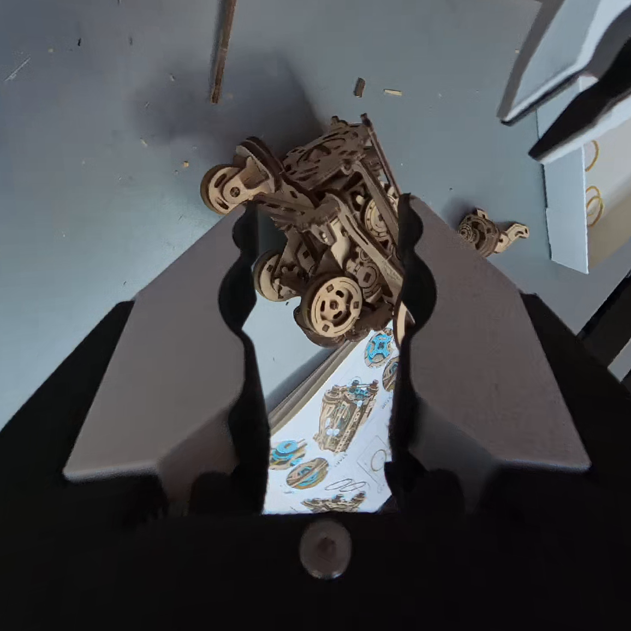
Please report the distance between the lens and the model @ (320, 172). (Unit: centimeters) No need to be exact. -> 17cm
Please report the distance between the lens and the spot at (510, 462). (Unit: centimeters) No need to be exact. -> 7cm
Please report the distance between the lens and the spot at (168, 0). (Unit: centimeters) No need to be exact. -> 16cm
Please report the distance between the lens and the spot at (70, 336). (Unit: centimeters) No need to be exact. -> 21cm
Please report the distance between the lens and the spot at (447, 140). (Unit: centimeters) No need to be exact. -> 26cm
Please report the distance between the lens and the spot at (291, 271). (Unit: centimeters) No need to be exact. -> 20cm
